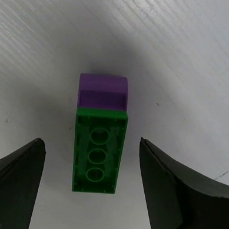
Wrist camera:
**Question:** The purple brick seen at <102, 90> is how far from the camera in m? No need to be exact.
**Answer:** 0.15 metres

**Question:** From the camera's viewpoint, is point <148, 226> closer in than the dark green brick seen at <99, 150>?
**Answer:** nope

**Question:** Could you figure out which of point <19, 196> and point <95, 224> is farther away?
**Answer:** point <95, 224>

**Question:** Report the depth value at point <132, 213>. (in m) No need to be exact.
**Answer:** 0.23 metres

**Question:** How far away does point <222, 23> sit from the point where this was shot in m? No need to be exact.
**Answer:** 0.15 metres

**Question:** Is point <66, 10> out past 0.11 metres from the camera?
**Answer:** yep

